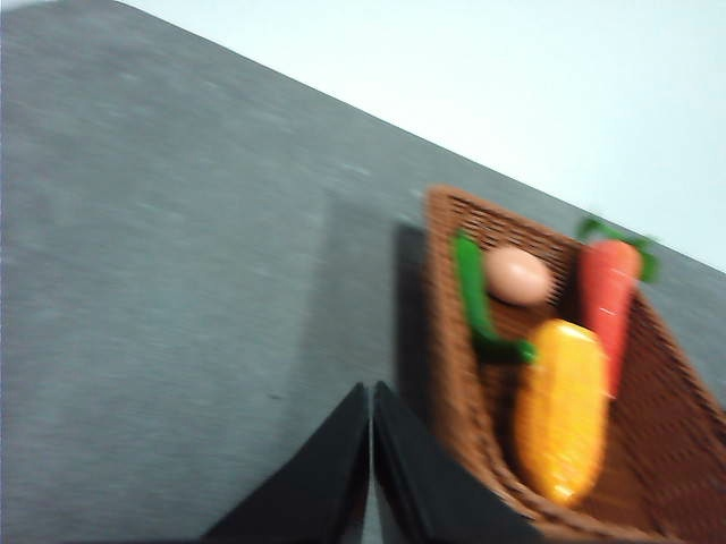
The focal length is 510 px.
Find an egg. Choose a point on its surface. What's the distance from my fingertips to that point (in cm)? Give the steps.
Where the fingertips would meet: at (375, 396), depth ≈ 12.3 cm
Egg: at (518, 275), depth ≈ 39.5 cm
Ahead = object depth - fingertip depth = 39.5 - 12.3 = 27.2 cm
Right of the fingertips ≈ 11.2 cm
Down from the fingertips ≈ -2.7 cm
Distance = sqrt(ahead^2 + right^2 + down^2) = sqrt(27.2^2 + 11.2^2 + (-2.7)^2) = 29.5 cm
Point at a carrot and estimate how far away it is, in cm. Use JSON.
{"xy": [609, 299], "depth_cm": 38.9}
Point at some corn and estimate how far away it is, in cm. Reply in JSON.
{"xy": [562, 409], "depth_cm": 26.4}
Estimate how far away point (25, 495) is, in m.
0.18
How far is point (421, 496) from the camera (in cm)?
7.5
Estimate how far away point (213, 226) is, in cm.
35.2
